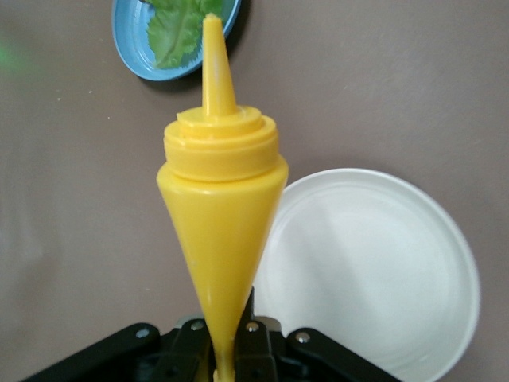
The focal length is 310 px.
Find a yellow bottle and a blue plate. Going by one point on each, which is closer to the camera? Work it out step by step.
Yellow bottle: pixel (221, 178), depth ~ 8.5 cm
Blue plate: pixel (131, 15), depth ~ 42.5 cm
Comparison: 8.5 < 42.5
Answer: yellow bottle
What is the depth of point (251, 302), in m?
0.14
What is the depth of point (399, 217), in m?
0.27
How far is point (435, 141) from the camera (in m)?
0.27
